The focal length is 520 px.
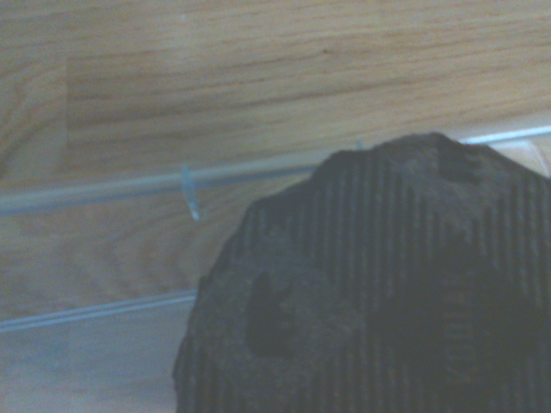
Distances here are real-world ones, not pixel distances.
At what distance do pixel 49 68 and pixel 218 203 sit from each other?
0.280 feet

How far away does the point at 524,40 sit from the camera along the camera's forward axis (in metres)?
0.217

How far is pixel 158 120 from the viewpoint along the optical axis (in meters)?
0.200

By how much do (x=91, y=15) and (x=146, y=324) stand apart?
12.5 cm

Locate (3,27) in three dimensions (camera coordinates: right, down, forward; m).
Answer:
(-0.108, -0.069, 0.208)

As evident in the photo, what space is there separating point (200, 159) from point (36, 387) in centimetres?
9.4

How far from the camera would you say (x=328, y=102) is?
20.5cm

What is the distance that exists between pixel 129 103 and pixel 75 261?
63 millimetres

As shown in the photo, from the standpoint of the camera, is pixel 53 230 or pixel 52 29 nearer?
pixel 53 230

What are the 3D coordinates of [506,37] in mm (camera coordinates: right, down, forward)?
(95, -68, 217)

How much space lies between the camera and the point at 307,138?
20.0 cm

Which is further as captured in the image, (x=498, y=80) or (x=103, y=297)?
(x=498, y=80)

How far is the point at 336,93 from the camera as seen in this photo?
0.207 metres

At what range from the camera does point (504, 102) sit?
209mm

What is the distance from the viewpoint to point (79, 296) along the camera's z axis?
17.9 centimetres

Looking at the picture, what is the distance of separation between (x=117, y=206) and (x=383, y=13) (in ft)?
0.435

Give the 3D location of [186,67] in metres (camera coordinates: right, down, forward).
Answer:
(-0.036, -0.053, 0.207)

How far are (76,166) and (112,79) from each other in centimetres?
3.7

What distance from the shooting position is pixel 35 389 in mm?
169

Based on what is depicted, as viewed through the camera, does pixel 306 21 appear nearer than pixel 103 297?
No

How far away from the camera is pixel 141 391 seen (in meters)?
0.171
